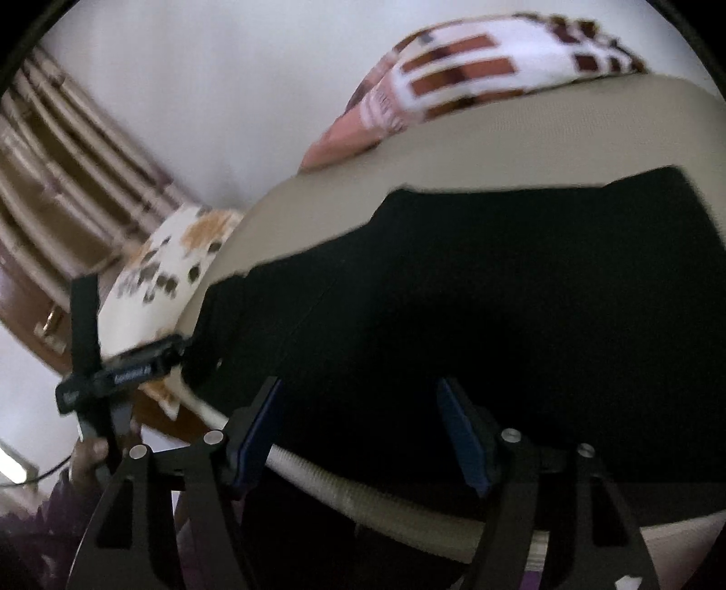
Prompt: Taking the point at x=417, y=524 as the reference, how far behind it is the point at x=535, y=117 in depth?
Response: It's 5.0in deeper.

Prompt: What depth would a depth sensor at the camera report for the point at x=303, y=124?
Response: The depth is 25.5in.

Prompt: Find out if the point at x=384, y=255 is farther than 10in from the camera
Response: Nope

Prompt: Please compare the point at x=530, y=194 and the point at x=317, y=219 and say which is nearer to the camera.
Response: It's the point at x=530, y=194.

Prompt: How far apart, point to point, are the point at x=303, y=124 and the point at x=535, y=117?
Response: Around 24.6in.

Prompt: From the point at x=317, y=219, how far is the point at x=367, y=352?
Response: About 10.9in, straight-line.

Prompt: What is the direct line distance between the point at x=530, y=194 and the point at x=417, y=524?
Response: Estimated: 8.9in.

